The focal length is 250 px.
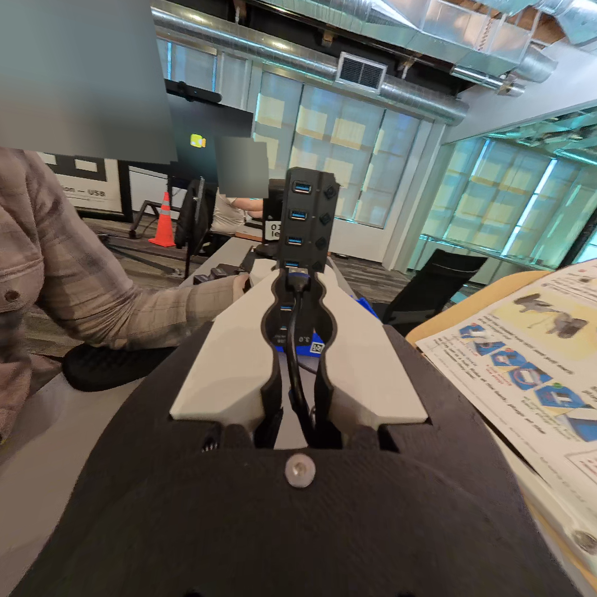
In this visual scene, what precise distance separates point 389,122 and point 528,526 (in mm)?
5827

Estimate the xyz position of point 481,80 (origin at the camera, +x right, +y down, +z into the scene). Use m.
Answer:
(2.168, -2.581, 2.968)

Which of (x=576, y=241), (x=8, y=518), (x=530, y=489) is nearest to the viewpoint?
(x=530, y=489)

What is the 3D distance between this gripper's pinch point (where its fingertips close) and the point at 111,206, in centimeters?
71.0

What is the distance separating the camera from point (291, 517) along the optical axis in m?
0.04

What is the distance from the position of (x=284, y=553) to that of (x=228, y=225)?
8.073 feet

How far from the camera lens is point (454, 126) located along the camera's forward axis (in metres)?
4.19

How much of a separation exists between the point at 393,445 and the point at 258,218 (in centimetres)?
266.1

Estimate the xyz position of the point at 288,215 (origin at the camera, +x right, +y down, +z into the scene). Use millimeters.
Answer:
(-9, -72, 216)

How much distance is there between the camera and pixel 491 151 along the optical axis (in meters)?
4.74

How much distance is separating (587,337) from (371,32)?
12.117ft

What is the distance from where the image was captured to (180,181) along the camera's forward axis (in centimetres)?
353.1

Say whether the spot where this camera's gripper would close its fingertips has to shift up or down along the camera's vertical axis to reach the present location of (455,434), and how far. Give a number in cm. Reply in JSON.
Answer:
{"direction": "down", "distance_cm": 4.7}

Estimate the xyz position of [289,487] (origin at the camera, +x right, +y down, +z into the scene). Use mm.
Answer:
(-2, 36, 47)

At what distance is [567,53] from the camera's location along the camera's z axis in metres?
2.59

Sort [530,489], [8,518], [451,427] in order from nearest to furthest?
[451,427] → [530,489] → [8,518]

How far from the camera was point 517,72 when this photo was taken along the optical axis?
9.141ft

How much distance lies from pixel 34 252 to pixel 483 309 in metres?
0.60

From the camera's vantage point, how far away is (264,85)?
4262 millimetres

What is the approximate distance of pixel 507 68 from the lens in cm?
270.3

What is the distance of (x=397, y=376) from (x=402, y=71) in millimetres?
5456

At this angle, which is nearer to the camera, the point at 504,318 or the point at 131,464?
the point at 131,464

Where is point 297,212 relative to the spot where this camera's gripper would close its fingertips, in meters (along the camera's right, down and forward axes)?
(-0.001, -0.059, 0.064)

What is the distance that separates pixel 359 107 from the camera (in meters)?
4.47

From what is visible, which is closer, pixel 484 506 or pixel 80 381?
pixel 484 506

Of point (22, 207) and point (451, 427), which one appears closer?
point (451, 427)

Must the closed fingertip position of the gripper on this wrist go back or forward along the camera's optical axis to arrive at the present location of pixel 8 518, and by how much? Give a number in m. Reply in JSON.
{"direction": "forward", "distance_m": 0.089}
